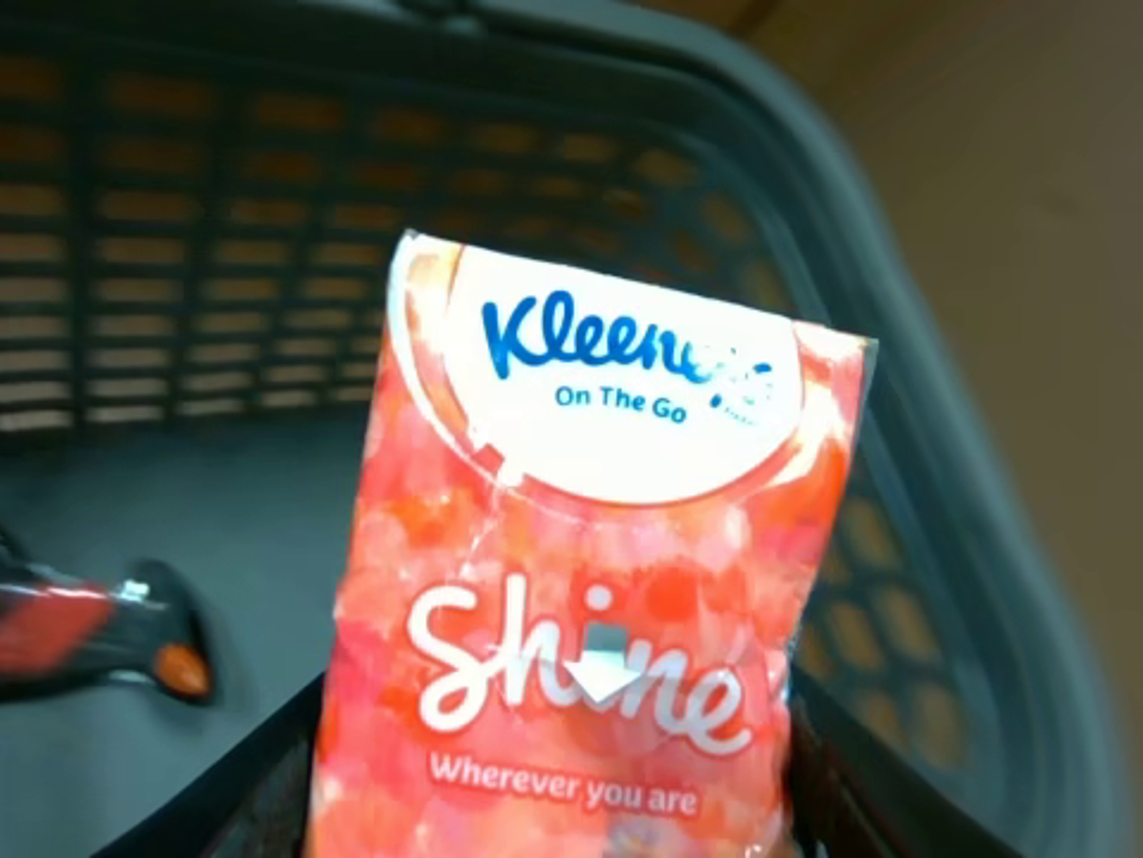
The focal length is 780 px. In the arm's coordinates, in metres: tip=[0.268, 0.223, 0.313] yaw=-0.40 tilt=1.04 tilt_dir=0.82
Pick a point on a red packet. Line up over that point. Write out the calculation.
Red packet: at (608, 444)
Spot straight below the gripper: (557, 704)
Error right in the image: about -0.012 m (measured in the arm's xy plane; from this camera angle, the point appears right of the landing spot)
Error up in the image: about 0.020 m
Image right, in the arm's axes = (cos(yaw), sin(yaw)) = (cos(-0.40), sin(-0.40)) = (0.921, -0.389)
Image up, in the arm's axes = (-sin(yaw), cos(yaw)) = (0.389, 0.921)
Move = error right * image right + error up * image up = -0.012 * (0.921, -0.389) + 0.020 * (0.389, 0.921) = (-0.003, 0.023) m
Target = tip + move = (0.268, 0.223) + (-0.003, 0.023) = (0.265, 0.246) m
Length of the move = sqrt((-0.003)^2 + 0.023^2) = 0.023 m
Lined up to begin with (within 0.02 m)? 0.023 >= 0.02, so no
